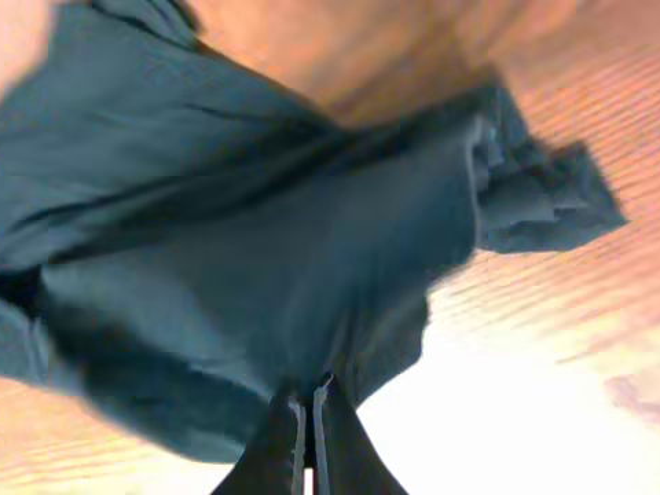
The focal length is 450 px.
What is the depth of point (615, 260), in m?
0.226
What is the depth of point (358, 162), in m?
0.246
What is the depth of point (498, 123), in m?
0.225
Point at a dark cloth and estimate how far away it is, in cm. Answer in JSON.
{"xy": [182, 246], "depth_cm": 28.3}
